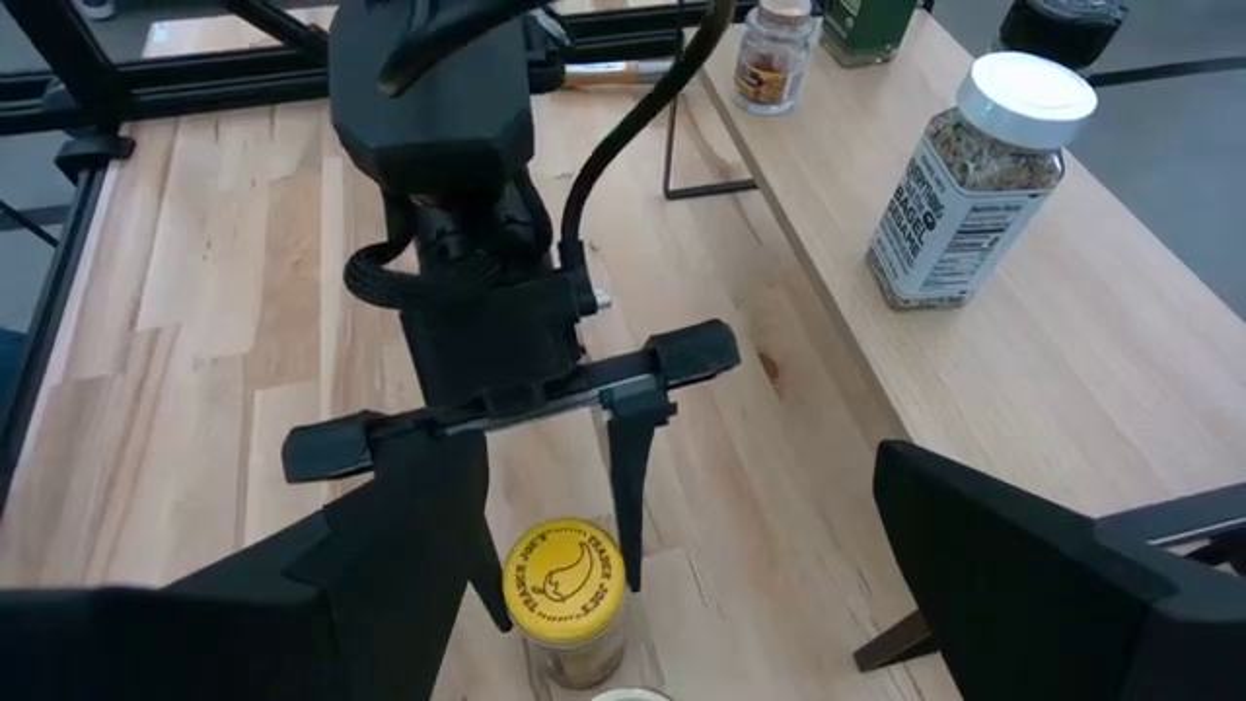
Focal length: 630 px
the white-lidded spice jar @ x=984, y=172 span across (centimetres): 5.3
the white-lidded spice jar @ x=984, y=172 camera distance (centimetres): 23.9
